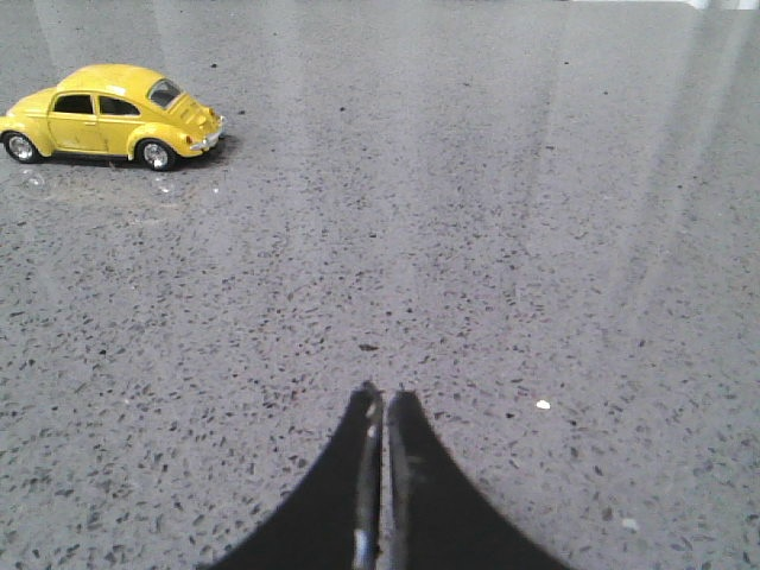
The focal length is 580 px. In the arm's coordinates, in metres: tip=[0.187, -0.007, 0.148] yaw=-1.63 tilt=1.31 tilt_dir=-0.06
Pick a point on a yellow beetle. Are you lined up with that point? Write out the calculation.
Yellow beetle: at (111, 115)
Going straight down, the gripper lands at: (391, 537)
Offset right in the image ≈ -0.126 m
Offset up in the image ≈ 0.198 m
Image right, in the arm's axes = (cos(yaw), sin(yaw)) = (cos(-1.63), sin(-1.63)) = (-0.059, -0.998)
Image up, in the arm's axes = (-sin(yaw), cos(yaw)) = (0.998, -0.059)
Move = offset right × image right + offset up × image up = -0.126 × (-0.059, -0.998) + 0.198 × (0.998, -0.059) = (0.205, 0.114) m
Goal = tip + move = (0.187, -0.007) + (0.205, 0.114) = (0.392, 0.107) m
Length of the move = √(0.205² + 0.114²) = 0.235 m
Lined up (within 0.02 m)? 0.235 ≥ 0.02, so no
